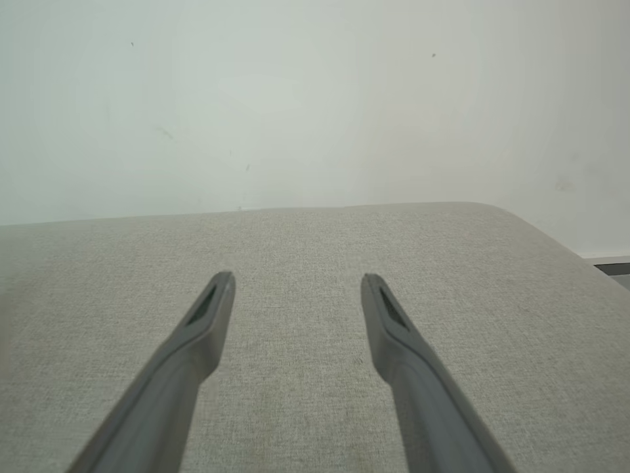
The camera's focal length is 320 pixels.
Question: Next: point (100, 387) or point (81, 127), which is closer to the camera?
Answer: Point (100, 387)

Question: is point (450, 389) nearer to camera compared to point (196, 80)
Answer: Yep

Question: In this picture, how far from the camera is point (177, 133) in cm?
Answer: 62.2 centimeters

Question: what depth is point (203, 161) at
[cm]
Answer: 65.2 centimeters

